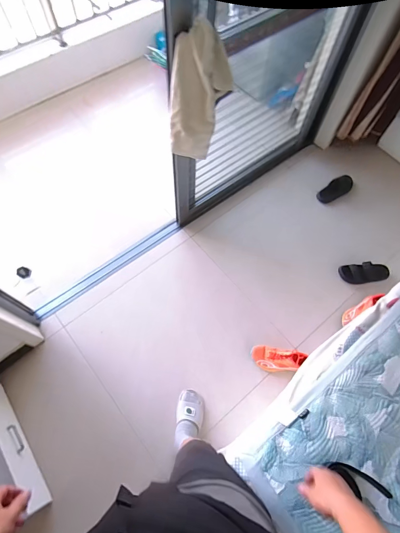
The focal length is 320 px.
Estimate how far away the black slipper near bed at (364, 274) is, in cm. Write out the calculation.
Edges: (340, 276), (388, 269)
True size ≈ 25.9 cm
Apparent size = √((388 - 340)² + (276 - 269)²) = 49 px
Depth = focal length × true size / apparent size = 320 × 25.9 / 49 = 169.1 cm
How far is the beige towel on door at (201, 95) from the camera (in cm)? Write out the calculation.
Edges: (206, 18), (189, 158)
True size ≈ 45.8 cm
Apparent size = √((206 - 189)² + (158 - 18)²) = 141 px
Depth = focal length × true size / apparent size = 320 × 45.8 / 141 = 103.9 cm
